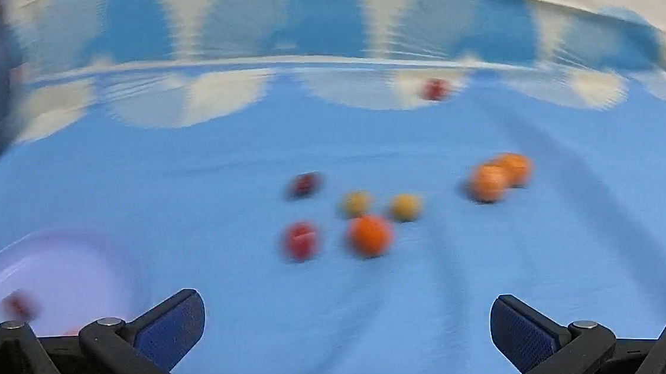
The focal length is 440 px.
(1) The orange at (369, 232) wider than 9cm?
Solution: No
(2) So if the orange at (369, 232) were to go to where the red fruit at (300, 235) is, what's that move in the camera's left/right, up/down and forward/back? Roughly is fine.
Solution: Left by 6cm, then down by 0cm, then forward by 1cm
